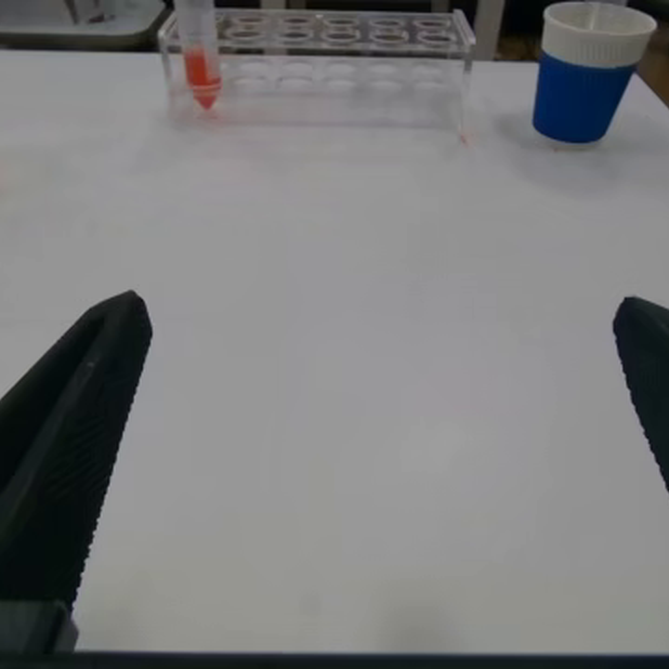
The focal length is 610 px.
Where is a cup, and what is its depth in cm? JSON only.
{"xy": [595, 38], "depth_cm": 41.9}
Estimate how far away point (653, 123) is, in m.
0.521
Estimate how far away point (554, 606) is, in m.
0.228
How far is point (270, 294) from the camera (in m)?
0.353
